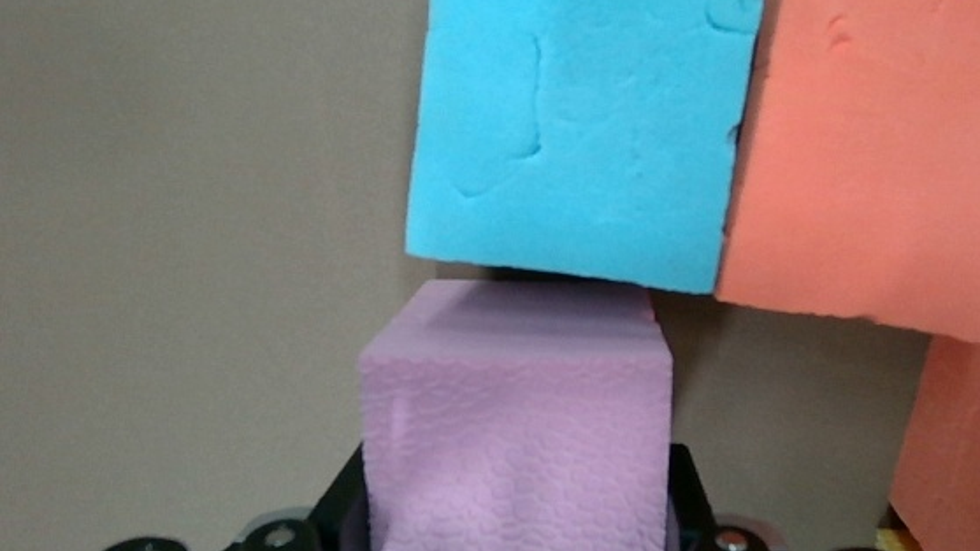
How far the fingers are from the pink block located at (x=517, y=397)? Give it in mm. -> 52 mm
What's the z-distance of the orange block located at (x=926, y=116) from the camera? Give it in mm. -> 116 mm
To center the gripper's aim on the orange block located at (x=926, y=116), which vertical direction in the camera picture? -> up
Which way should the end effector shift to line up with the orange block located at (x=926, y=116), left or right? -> right
